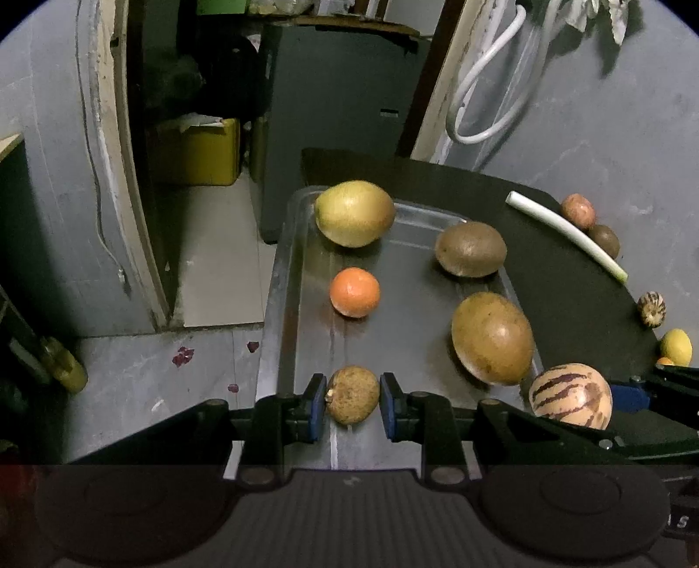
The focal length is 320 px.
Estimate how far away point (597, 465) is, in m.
0.050
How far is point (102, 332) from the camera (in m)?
0.876
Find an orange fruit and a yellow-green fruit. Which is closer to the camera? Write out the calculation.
Orange fruit: at (355, 292), depth ~ 21.2 cm
Yellow-green fruit: at (353, 212), depth ~ 24.0 cm
Depths: 21.2 < 24.0
Closer to the camera: orange fruit
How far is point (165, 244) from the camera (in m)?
1.185
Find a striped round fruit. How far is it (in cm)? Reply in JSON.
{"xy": [571, 393], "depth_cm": 13.8}
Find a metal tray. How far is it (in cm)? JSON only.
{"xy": [404, 338], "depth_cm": 23.2}
